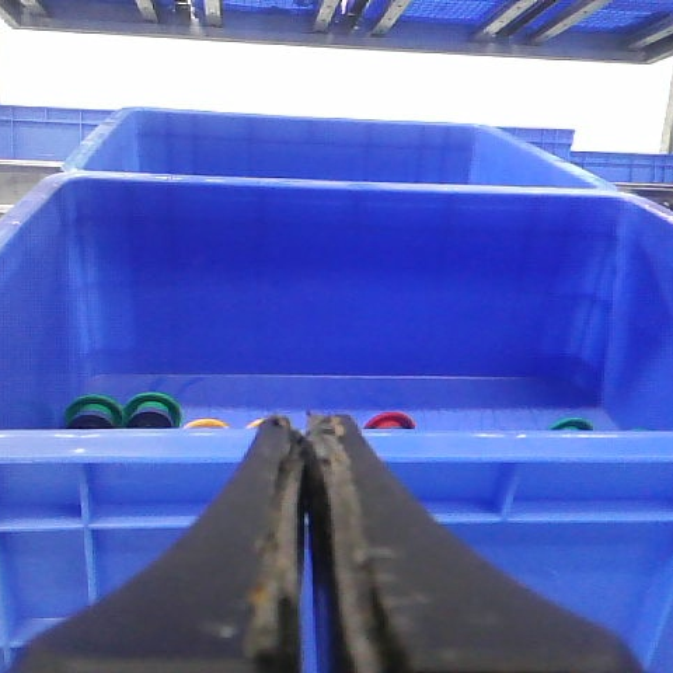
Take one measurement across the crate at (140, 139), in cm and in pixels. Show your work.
Physical size ≈ 43.5 cm
Edges: (87, 138), (559, 159)
Size in pixels = √((559 - 87)² + (159 - 138)²) = 472 px
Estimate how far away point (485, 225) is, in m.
0.52
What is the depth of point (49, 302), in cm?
42.5
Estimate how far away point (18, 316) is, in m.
0.36
